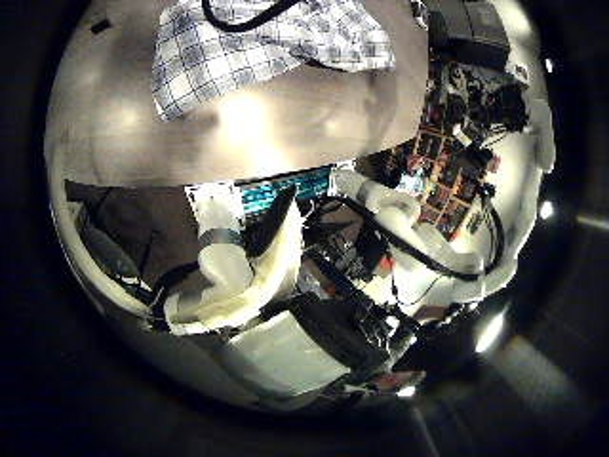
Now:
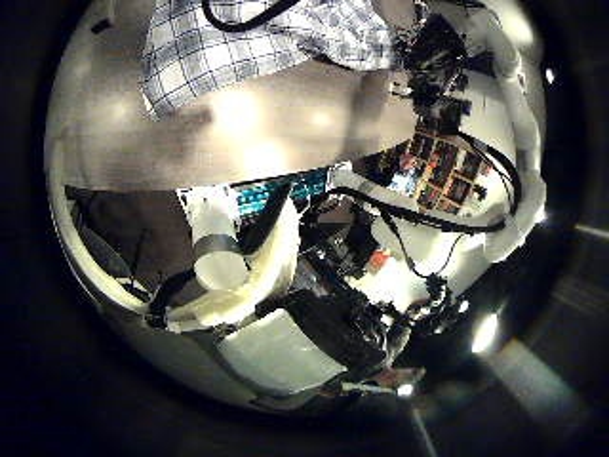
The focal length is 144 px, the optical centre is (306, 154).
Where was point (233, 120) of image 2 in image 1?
[235, 123]
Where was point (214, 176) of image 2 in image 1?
[220, 174]
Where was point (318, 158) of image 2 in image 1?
[318, 158]
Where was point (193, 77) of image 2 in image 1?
[198, 85]
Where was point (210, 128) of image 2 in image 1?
[215, 130]
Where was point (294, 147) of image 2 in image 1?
[294, 147]
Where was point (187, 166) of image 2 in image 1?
[195, 165]
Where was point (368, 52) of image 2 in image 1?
[360, 53]
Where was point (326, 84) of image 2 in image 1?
[322, 86]
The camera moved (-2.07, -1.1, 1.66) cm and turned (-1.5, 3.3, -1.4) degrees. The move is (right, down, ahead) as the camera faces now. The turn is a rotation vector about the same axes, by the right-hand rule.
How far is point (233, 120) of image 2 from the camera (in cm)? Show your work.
Same point in image 1: (235, 123)
Lens distortion: too large to triangulate
Depth by eye ≈ 21.0 cm
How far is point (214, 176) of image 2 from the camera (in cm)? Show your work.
Same point in image 1: (220, 174)
Lens distortion: too large to triangulate
Depth by eye ≈ 21.9 cm
